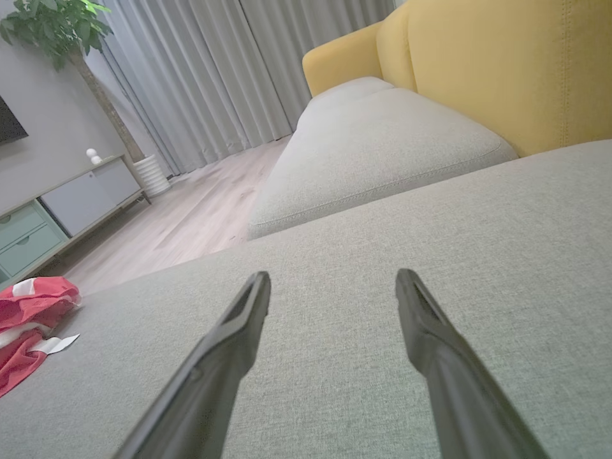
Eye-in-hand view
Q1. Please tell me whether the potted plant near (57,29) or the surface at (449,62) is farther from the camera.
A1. the potted plant near (57,29)

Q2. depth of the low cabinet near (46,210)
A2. 2138 mm

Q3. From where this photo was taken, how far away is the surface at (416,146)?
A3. 616 mm

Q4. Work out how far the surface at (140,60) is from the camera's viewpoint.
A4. 3553 mm

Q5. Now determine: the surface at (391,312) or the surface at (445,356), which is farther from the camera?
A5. the surface at (391,312)

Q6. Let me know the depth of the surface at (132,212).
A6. 3108 mm

